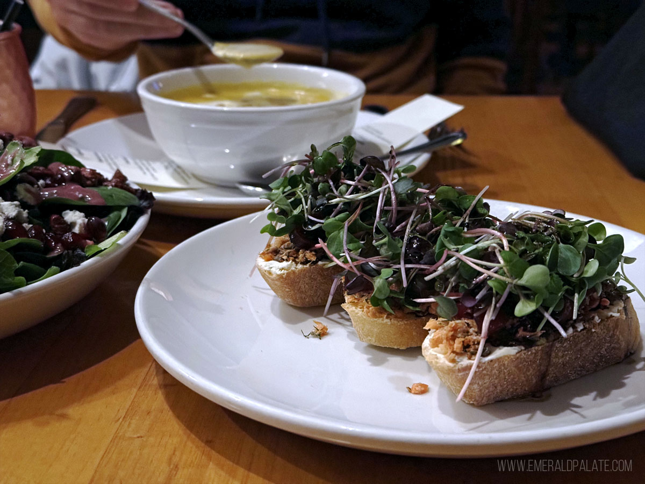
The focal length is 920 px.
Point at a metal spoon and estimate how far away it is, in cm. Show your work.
Position in the image: (415, 149)
Edge pixels: (237, 187), (465, 135)
Size in the image = √((465 − 237)² + (187 − 135)²) = 234 px
Physical size ≈ 14.3 cm
Distance from the camera = focal length × physical size ÷ size in the image = 920 × 14.3 ÷ 234 = 56.2 cm
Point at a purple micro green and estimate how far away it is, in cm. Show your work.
Position in the image: (479, 349)
Edge pixels: (458, 400), (493, 294)
Size in the image = √((493 − 458)² + (400 − 294)²) = 112 px
Physical size ≈ 4.3 cm
Distance from the camera = focal length × physical size ÷ size in the image = 920 × 4.3 ÷ 112 = 35.3 cm
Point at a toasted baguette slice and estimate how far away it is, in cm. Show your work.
Position in the image: (538, 360)
Edge pixels: (441, 379), (638, 335)
Size in the image = √((638 − 441)² + (379 − 335)²) = 202 px
Physical size ≈ 7.9 cm
Distance from the camera = focal length × physical size ÷ size in the image = 920 × 7.9 ÷ 202 = 36.0 cm
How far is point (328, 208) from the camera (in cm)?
42.4
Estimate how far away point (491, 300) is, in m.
0.36
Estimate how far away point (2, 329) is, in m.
0.38
